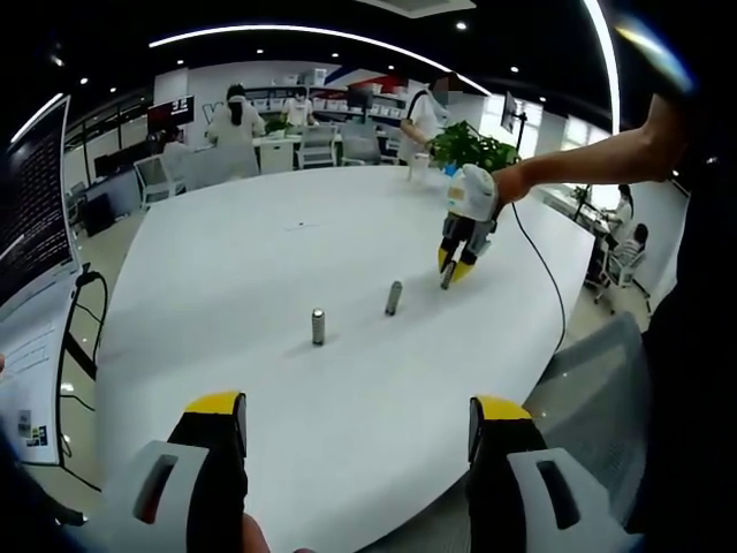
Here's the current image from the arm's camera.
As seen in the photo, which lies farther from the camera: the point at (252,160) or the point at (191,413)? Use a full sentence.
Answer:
In this photo, of the point at (252,160) and the point at (191,413), the more distant one is the point at (252,160).
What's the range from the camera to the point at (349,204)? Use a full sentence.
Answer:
The distance between the lens and the point at (349,204) is 722 millimeters.
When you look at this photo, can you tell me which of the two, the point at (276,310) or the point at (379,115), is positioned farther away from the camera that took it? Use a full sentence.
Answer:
For the point at (276,310) versus the point at (379,115), the deeper object is the point at (379,115).
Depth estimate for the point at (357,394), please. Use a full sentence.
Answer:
From the viewpoint of this photo, the point at (357,394) is 262 millimeters away.
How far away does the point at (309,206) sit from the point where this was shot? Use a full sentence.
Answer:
Measured from the camera, the point at (309,206) is 678 millimeters away.
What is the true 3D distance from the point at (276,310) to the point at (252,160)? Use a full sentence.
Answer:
The distance from the point at (276,310) to the point at (252,160) is 1217 millimeters.
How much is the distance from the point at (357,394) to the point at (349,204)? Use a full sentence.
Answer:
The point at (357,394) and the point at (349,204) are 597 millimeters apart.
